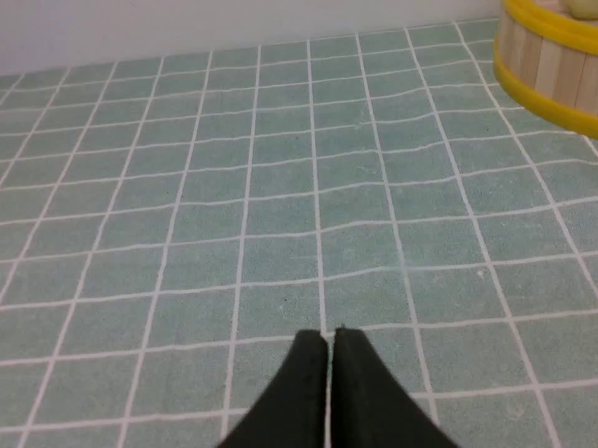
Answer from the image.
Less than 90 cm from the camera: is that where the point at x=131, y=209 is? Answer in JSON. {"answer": true}
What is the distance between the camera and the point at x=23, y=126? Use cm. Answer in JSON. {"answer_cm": 48.3}
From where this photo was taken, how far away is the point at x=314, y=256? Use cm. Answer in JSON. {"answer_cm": 32.8}
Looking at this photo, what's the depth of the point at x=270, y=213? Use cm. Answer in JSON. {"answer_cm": 36.2}
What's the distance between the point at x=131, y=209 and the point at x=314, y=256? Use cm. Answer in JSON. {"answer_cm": 13.5}
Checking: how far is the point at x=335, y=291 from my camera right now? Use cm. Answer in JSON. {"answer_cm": 30.6}
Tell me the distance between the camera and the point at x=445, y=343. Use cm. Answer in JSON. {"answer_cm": 27.2}
